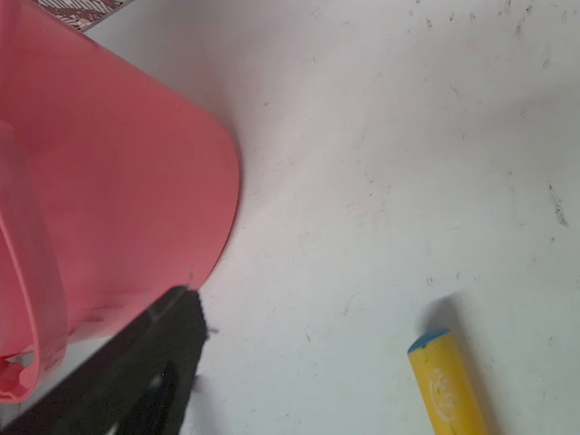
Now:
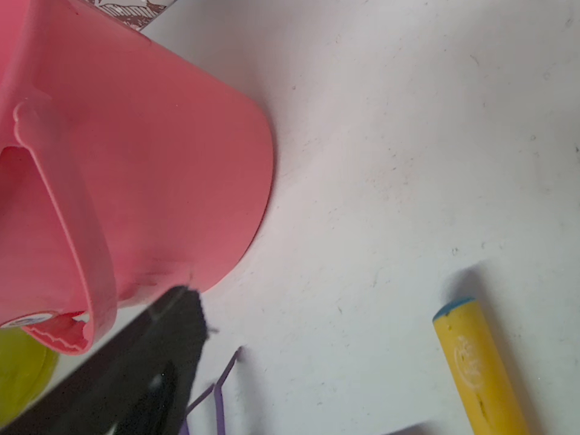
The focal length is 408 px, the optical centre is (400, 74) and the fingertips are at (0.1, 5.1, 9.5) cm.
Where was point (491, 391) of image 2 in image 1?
[465, 424]
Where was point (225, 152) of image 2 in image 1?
[193, 173]
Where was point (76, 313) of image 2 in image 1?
[17, 354]
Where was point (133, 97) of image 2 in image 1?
[102, 116]
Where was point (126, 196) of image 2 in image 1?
[82, 226]
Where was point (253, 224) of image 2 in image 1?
[216, 247]
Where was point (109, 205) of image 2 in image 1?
[64, 237]
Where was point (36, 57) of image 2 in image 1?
out of view
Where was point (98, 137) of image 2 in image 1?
[60, 165]
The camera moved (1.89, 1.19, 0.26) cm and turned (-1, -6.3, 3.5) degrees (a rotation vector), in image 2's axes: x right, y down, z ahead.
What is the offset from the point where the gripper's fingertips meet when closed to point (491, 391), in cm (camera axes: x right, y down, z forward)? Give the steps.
Match in image 1: (465, 424)
Lens distortion: small
Without the rotation = (465, 424) rotated by (1, 6.3, -3.5) degrees = (532, 415)
Shift in x = 532 - 491 = 41 px
Pixels from centre = 532 - 400 = 132 px
Depth = (focal length * move right - pixels from centre * move ahead) / shift = (408 * 1.89 - 132 * 0.26) / 41 = (771.12 - 34.32) / 41 = 736.8 / 41 = 18.0 cm
Right of the camera ~ 4.0 cm
Down from the camera ~ 13.1 cm
From the fingertips = (right, down, depth) - fingertips = (4.0, 13.1, 18.0) - (0.1, 5.1, 9.5) = (3.9, 8.0, 8.5) cm
Is that point where the fingertips would close? no
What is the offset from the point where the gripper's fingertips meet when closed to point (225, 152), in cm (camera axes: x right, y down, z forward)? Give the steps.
Match in image 1: (193, 173)
Lens distortion: small
Without the rotation = (193, 173) rotated by (1, 6.3, -3.5) degrees = (253, 172)
Shift in x = 253 - 225 = 28 px
Pixels from centre = 253 - 400 = -147 px
Depth = (focal length * move right - pixels from centre * move ahead) / shift = (408 * 1.89 - (-147) * 0.26) / 28 = (771.12 - (-38.22)) / 28 = 809.34 / 28 = 28.9 cm
Right of the camera ~ -12.4 cm
Down from the camera ~ 5.2 cm
From the fingertips = (right, down, depth) - fingertips = (-12.4, 5.2, 28.9) - (0.1, 5.1, 9.5) = (-12.5, 0.1, 19.4) cm
Is that point where the fingertips would close? no
